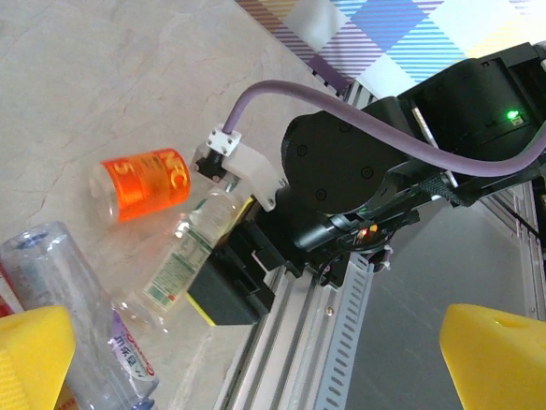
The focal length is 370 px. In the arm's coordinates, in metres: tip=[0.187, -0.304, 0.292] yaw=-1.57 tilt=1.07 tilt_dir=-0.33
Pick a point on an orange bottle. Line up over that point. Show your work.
Orange bottle: at (142, 185)
Going straight down, the gripper lands at: (96, 372)
Gap right in the image ≈ 0.009 m
Gap up in the image ≈ 0.148 m
Image right, in the arm's axes = (cos(yaw), sin(yaw)) = (cos(-1.57), sin(-1.57)) = (0.001, -1.000)
Image up, in the arm's axes = (-sin(yaw), cos(yaw)) = (1.000, 0.001)
Move = gap right * image right + gap up * image up = 0.009 * (0.001, -1.000) + 0.148 * (1.000, 0.001) = (0.148, -0.009) m
Target = tip + move = (0.187, -0.304) + (0.148, -0.009) = (0.335, -0.313) m
Length of the move = sqrt(0.148^2 + (-0.009)^2) = 0.148 m
Lined up before the move (within 0.02 m)? 0.148 >= 0.02, so no
